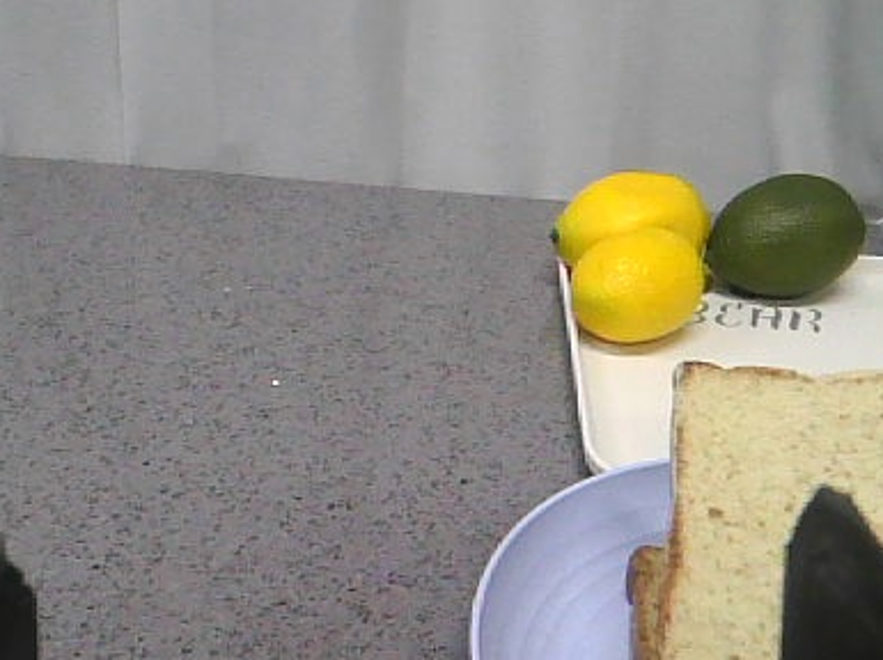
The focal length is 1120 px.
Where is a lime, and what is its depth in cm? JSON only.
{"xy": [785, 239], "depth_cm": 59.9}
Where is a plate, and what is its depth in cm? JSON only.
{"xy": [551, 610], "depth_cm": 37.4}
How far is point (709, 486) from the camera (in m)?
0.331
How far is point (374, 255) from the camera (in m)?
0.657
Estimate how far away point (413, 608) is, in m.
0.387
